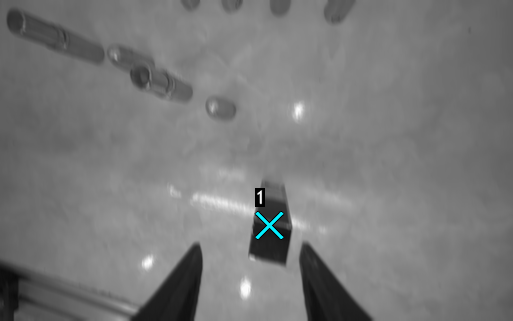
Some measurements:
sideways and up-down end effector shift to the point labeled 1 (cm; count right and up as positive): +1, +1
